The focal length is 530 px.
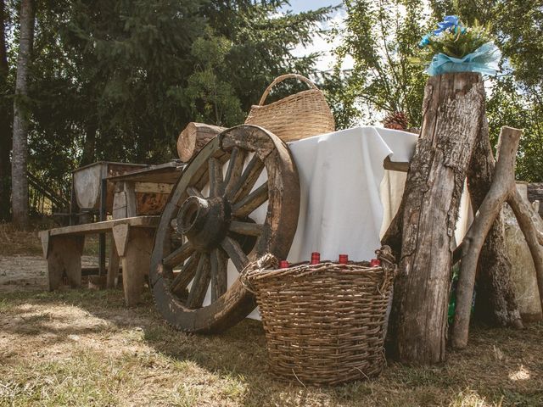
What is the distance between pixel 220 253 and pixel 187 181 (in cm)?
70

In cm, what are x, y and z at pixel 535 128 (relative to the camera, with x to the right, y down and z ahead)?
(598, -170, 1201)

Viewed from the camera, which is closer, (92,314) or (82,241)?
(92,314)

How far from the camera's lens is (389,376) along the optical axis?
6.90 feet

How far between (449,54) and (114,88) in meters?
7.01

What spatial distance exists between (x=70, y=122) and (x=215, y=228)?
9173 millimetres

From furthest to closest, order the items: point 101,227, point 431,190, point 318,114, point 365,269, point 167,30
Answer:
1. point 167,30
2. point 101,227
3. point 318,114
4. point 431,190
5. point 365,269

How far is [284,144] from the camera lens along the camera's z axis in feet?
9.29

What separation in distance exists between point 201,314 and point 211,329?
113 millimetres

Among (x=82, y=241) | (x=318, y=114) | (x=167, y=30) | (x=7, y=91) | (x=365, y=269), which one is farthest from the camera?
(x=7, y=91)

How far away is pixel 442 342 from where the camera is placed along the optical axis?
7.49 ft

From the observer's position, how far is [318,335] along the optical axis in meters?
1.99

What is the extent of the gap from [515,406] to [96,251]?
28.7 feet

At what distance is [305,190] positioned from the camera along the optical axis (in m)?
2.75

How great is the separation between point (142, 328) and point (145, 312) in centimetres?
55

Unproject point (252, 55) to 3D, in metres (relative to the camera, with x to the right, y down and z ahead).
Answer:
(-0.34, -2.61, 9.34)

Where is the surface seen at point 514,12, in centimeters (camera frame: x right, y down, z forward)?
(537, -422, 1171)

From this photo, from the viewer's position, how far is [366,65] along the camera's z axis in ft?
40.5

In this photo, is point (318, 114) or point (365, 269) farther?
point (318, 114)

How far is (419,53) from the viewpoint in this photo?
281cm

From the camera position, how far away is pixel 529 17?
1166 cm

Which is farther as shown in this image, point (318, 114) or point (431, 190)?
point (318, 114)

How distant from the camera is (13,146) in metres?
9.78
